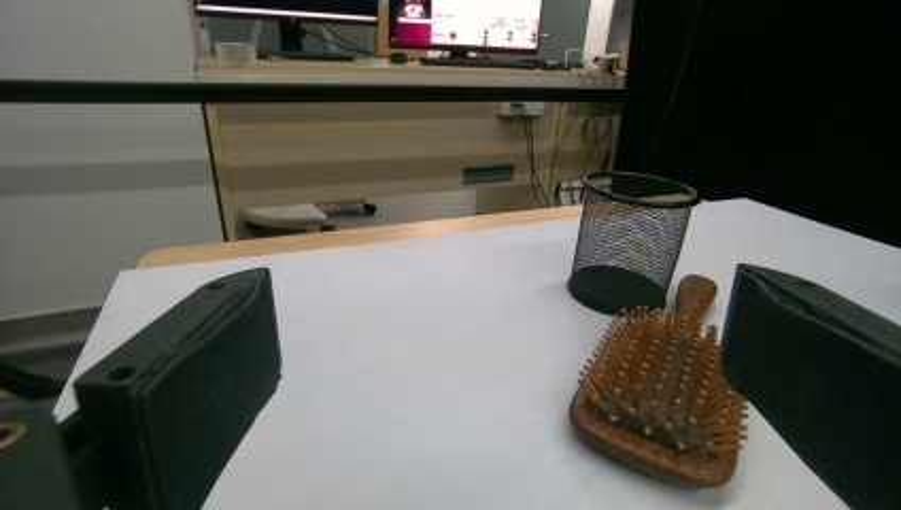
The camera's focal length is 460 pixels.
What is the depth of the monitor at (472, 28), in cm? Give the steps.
True size ≈ 59.3 cm
Opposite edges: (389, 28), (538, 28)
Apparent size = 538 - 389 = 149 px
Depth = focal length * true size / apparent size = 460 * 59.3 / 149 = 183.1 cm
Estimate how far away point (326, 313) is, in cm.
35.1
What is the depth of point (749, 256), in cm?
50.0
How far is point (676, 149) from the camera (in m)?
1.51
